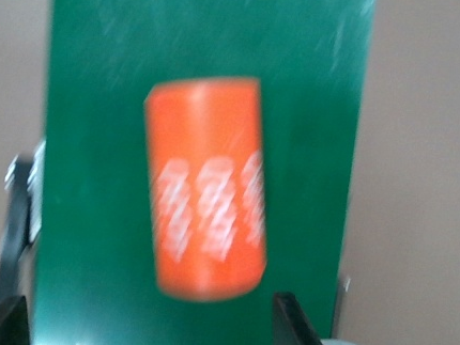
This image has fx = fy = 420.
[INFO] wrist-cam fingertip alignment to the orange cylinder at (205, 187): Right: 0.9 inches, up: 1.7 inches.
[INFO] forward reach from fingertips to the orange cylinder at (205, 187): 0.7 inches.
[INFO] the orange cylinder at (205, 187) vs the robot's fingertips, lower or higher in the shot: Higher.
